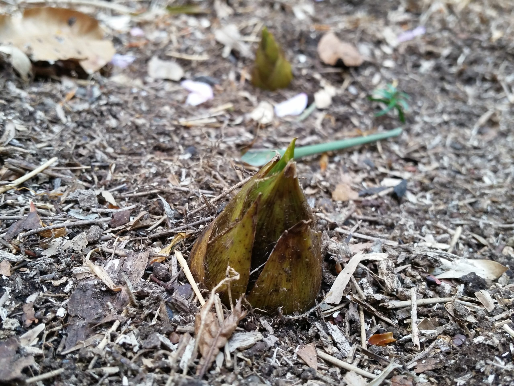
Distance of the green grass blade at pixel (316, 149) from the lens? It's about 30.8 centimetres away.
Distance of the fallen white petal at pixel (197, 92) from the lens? It's about 34.5 centimetres away.
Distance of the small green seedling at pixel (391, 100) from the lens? It's about 35.2 centimetres away.
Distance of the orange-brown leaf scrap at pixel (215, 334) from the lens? It's about 21.2 centimetres away.
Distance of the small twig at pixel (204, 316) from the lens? It's about 21.0 centimetres away.
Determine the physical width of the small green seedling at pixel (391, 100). About 2.3 centimetres, judging by the image.
